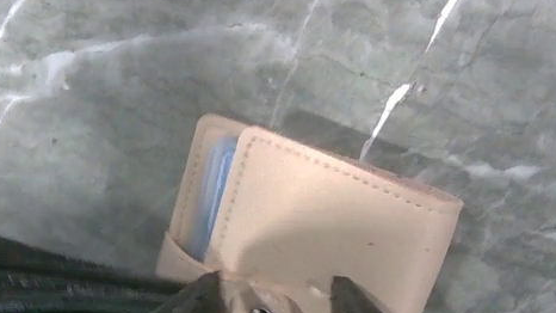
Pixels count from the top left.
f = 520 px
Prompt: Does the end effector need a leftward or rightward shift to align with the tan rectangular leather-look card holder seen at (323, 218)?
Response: Right

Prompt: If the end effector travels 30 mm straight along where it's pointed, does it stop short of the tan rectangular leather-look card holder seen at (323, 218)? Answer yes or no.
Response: No

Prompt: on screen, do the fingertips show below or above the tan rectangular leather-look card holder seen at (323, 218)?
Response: Below

